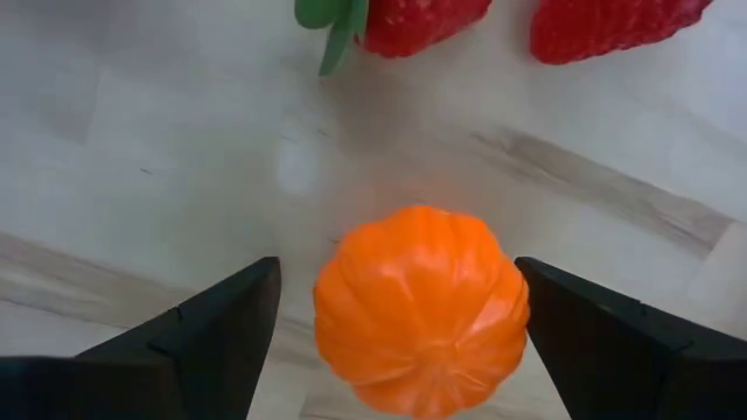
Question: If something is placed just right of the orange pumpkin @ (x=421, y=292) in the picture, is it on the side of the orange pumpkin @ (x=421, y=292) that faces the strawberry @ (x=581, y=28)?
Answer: yes

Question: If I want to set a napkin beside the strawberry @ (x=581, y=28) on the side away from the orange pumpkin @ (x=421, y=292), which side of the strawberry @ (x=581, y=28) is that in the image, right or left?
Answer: right

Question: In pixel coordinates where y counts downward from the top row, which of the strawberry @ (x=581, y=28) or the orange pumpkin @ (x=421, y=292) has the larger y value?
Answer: the orange pumpkin

